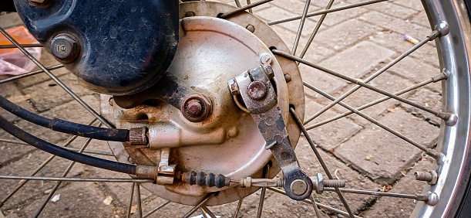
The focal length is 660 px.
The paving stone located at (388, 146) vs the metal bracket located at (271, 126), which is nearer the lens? the metal bracket
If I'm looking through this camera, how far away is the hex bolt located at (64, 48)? 46.6 cm
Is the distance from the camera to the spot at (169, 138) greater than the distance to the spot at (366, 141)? no
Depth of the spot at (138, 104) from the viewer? 51.6 cm
